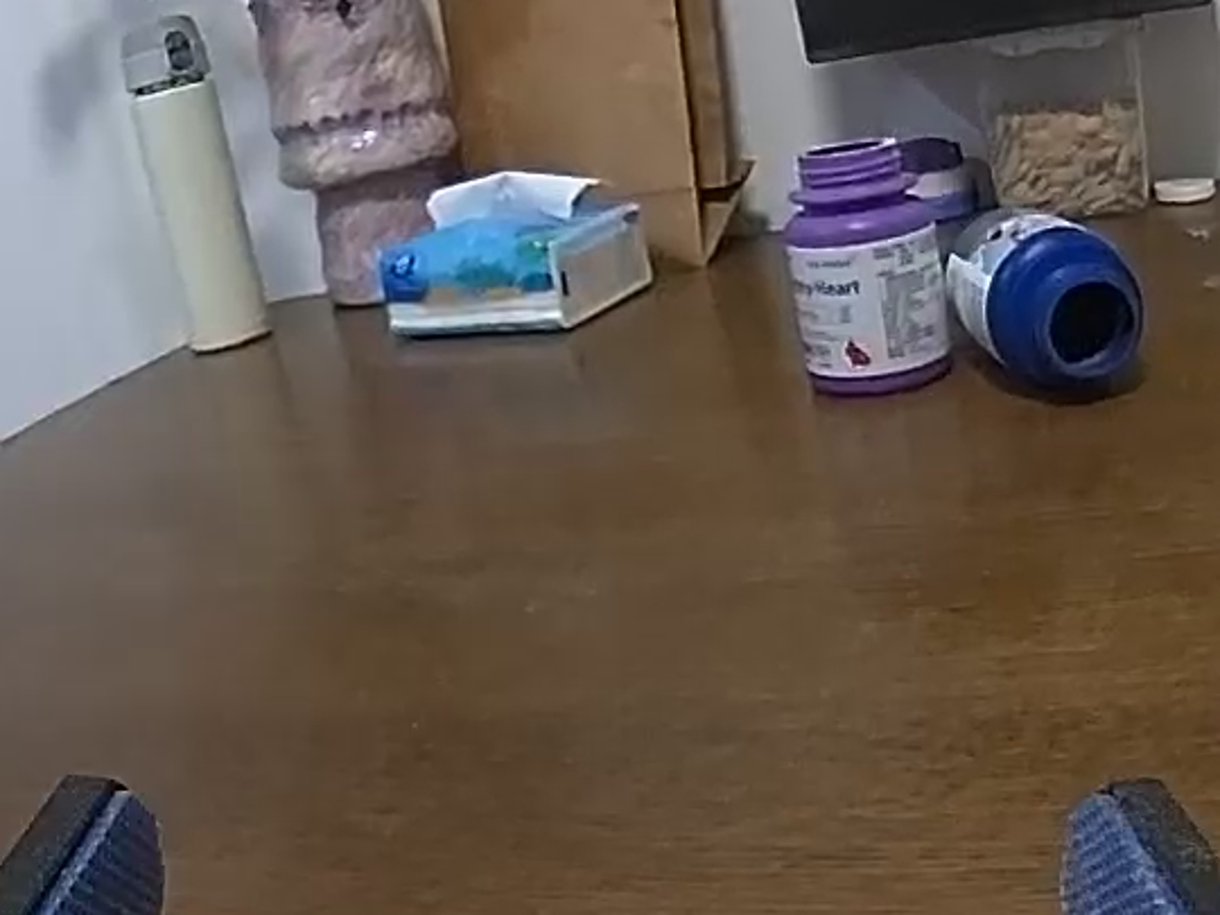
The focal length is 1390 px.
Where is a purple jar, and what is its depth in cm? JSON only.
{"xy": [868, 299], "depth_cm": 54.9}
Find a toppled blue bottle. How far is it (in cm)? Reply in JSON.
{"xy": [1056, 299], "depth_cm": 48.3}
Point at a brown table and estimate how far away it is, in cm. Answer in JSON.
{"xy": [638, 642], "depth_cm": 39.5}
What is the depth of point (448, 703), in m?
0.380
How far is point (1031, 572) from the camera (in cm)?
38.3
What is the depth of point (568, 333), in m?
0.775
